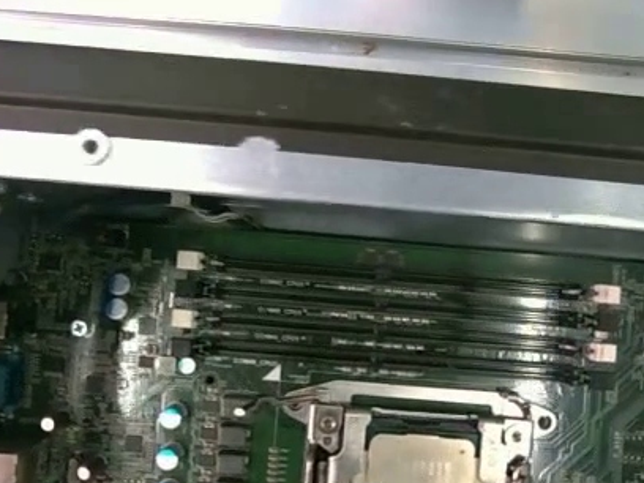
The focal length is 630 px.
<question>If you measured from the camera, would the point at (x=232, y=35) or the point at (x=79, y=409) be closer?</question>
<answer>point at (x=79, y=409)</answer>
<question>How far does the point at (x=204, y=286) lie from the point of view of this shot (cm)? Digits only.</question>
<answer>22.6</answer>
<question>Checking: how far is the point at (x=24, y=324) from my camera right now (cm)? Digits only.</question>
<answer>22.8</answer>
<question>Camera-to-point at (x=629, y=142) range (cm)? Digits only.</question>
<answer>8.9</answer>
